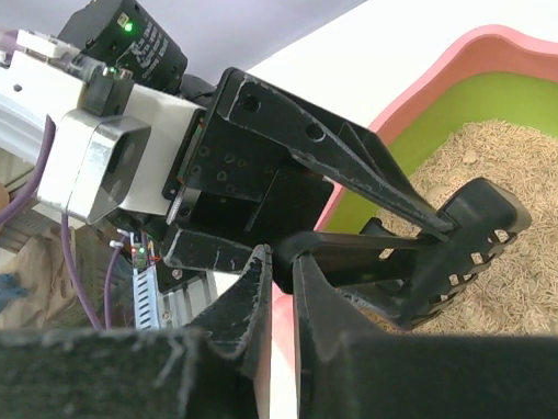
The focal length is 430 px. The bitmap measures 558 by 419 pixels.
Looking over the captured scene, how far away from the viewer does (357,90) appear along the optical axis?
594mm

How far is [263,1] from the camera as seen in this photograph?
0.717 metres

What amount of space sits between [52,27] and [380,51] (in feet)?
1.652

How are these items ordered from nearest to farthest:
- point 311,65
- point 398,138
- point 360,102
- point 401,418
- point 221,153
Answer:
point 401,418 → point 221,153 → point 398,138 → point 360,102 → point 311,65

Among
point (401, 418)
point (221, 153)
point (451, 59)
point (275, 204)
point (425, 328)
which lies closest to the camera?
point (401, 418)

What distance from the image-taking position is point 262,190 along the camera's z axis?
0.221 metres

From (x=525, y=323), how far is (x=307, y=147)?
28.8 centimetres

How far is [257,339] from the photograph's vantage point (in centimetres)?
7.2

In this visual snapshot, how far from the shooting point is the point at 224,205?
0.220m

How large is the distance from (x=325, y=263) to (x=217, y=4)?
0.652 metres

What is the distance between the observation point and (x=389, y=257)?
0.674ft

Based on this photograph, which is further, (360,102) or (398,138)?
(360,102)

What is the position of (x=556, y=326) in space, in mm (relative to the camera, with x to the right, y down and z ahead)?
(232, 98, 350)

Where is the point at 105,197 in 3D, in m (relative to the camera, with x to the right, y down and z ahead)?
(-0.070, -0.005, 0.174)

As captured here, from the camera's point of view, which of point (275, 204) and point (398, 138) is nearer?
point (275, 204)

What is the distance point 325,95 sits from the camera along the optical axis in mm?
616

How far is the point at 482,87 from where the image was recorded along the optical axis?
43.2cm

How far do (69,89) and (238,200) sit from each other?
0.305ft

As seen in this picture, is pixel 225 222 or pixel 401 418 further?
pixel 225 222

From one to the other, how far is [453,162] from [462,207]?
264 mm

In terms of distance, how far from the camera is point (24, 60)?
16.9 centimetres

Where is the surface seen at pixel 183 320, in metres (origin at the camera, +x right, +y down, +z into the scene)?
(-0.120, 0.140, 0.542)

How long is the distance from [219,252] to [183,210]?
0.090 feet
